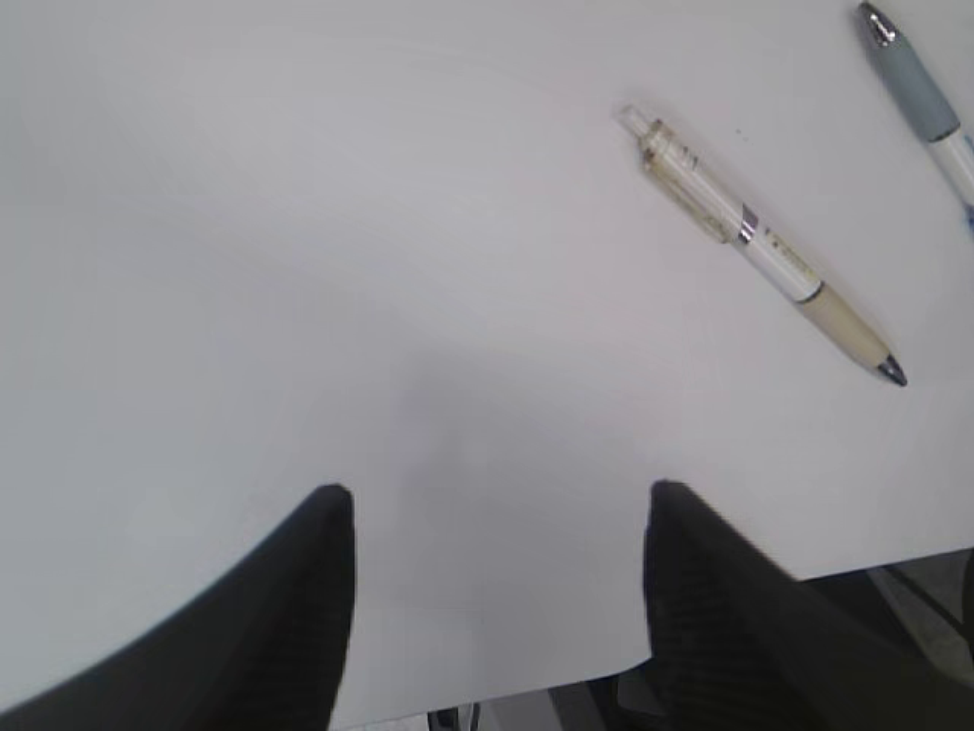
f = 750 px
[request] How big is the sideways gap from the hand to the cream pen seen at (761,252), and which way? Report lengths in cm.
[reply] 9.5 cm right
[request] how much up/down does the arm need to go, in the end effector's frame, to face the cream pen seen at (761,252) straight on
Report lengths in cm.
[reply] 0.5 cm up
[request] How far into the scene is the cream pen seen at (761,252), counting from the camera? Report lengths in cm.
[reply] approximately 27.1 cm
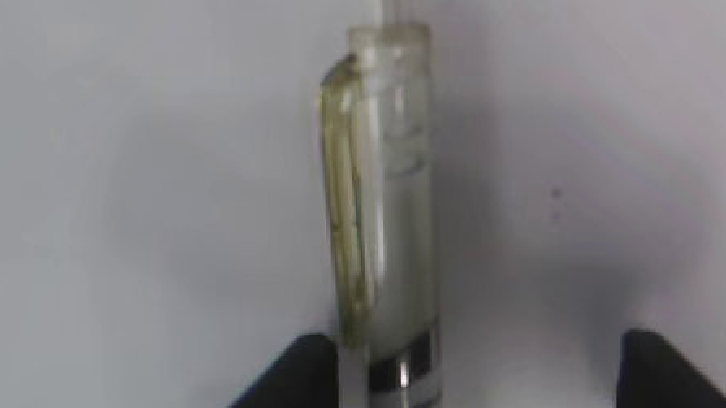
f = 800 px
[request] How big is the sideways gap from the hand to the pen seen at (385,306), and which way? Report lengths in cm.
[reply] 1.3 cm left
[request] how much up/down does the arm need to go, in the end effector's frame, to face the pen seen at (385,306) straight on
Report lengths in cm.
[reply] 1.7 cm up
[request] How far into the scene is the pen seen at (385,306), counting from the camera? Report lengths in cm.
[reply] approximately 11.1 cm
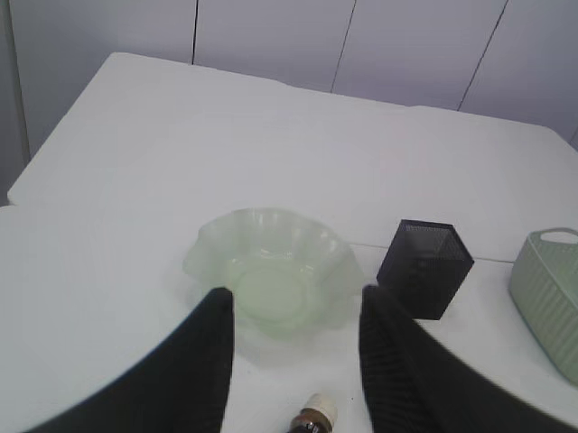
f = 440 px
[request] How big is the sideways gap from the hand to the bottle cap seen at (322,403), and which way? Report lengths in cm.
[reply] 2.8 cm right
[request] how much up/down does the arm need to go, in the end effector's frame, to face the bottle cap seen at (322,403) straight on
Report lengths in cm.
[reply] 25.9 cm down
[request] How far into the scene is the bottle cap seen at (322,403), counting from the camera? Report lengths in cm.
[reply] approximately 42.4 cm
